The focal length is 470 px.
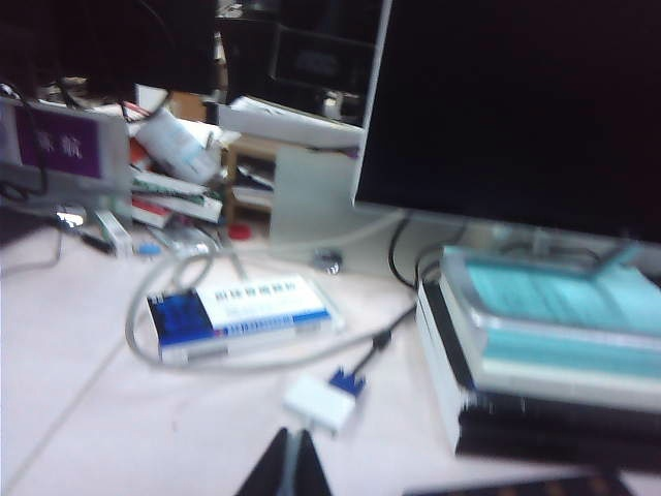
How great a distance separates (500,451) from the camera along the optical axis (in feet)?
1.367

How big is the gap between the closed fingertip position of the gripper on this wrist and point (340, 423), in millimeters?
337

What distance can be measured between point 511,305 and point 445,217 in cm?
12.0

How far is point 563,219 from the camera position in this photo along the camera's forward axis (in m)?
0.433

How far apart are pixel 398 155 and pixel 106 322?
1.157ft

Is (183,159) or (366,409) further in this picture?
(183,159)

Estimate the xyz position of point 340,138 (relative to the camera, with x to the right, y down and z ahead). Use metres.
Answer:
(0.001, -0.174, 0.738)

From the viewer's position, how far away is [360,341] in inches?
21.21

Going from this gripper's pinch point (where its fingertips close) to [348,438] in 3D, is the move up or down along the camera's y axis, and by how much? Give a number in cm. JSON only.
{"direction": "down", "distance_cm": 13.0}

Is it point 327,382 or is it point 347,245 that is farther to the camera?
point 347,245

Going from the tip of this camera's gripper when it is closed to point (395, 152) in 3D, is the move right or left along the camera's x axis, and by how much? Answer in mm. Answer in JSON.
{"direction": "right", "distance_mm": 57}

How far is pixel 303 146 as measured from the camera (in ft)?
2.466

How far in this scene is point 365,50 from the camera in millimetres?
716

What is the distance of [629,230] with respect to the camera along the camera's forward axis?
1.435 ft

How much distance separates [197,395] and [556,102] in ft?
1.319

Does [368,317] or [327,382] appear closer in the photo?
[327,382]

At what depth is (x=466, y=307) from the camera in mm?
451

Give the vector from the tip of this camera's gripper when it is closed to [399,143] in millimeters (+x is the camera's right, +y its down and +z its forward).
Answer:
(60, -128, 305)

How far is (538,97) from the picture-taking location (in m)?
0.383

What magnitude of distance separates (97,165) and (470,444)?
0.570 meters

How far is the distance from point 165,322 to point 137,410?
0.097 meters

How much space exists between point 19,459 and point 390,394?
31.7cm

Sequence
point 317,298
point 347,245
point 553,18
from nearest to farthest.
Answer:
point 553,18
point 317,298
point 347,245

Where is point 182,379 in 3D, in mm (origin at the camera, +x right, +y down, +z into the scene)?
(-149, 124, 447)

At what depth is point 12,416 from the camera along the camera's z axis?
38.2cm

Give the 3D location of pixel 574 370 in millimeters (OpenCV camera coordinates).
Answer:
(217, 112, 435)

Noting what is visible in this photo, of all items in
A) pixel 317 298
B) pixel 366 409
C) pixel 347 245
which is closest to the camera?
pixel 366 409
